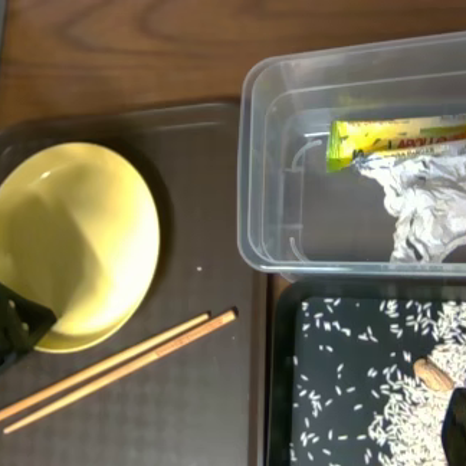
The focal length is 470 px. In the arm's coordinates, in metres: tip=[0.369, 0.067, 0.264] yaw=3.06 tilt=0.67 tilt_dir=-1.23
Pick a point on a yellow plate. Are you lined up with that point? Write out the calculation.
Yellow plate: pixel (69, 242)
Where the gripper would land if lowered straight down: (322, 364)
Gap right in the picture ≈ -0.219 m
Gap up in the picture ≈ 0.104 m
Picture right, in the arm's axes = (cos(yaw), sin(yaw)) = (cos(3.06), sin(3.06)) = (-0.997, 0.082)
Picture up, in the arm's axes = (-sin(yaw), cos(yaw)) = (-0.082, -0.997)
Move = gap right × picture right + gap up × picture up = -0.219 × (-0.997, 0.082) + 0.104 × (-0.082, -0.997) = (0.210, -0.122) m
New position = tip + move = (0.369, 0.067) + (0.210, -0.122) = (0.579, -0.055) m
Distance to move = √(0.210² + (-0.122)²) = 0.243 m
Lined up (within 0.02 m)? 0.243 ≥ 0.02, so no
